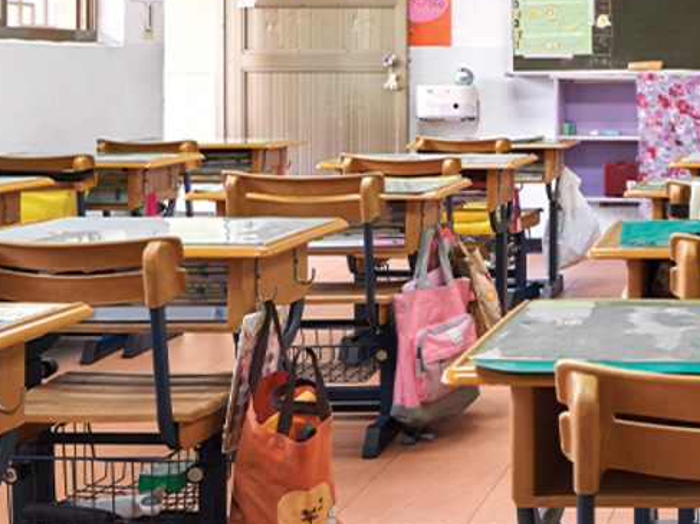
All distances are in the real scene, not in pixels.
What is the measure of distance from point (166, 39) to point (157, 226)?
18.4 feet

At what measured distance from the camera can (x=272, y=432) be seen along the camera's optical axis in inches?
115

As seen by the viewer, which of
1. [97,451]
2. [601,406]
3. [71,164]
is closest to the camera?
[601,406]

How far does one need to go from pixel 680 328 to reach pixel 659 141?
6.94 metres

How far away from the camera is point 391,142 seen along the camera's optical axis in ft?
29.5

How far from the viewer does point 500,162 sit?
5.40 meters

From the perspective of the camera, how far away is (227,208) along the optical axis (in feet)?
14.0

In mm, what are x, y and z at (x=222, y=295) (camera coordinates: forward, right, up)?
(3212, -250, -68)

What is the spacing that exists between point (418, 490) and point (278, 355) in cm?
75

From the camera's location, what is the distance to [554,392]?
1.66 metres

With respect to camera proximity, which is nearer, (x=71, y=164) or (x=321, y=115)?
(x=71, y=164)

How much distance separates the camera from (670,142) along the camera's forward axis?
8578mm

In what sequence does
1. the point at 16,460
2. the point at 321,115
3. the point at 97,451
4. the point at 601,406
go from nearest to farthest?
1. the point at 601,406
2. the point at 16,460
3. the point at 97,451
4. the point at 321,115

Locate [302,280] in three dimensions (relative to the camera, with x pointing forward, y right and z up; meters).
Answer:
(3.26, -0.09, -0.04)

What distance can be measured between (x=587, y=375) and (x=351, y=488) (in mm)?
2363

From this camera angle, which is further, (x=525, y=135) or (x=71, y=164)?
(x=525, y=135)

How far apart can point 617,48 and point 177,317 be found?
559 cm

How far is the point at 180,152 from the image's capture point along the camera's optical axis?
5851 mm

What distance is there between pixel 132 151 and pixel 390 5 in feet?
10.6

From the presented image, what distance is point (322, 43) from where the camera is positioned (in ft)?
29.5

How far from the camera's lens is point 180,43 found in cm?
939

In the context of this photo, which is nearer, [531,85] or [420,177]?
[420,177]

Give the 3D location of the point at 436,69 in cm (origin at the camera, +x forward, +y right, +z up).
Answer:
(921, 55, 121)
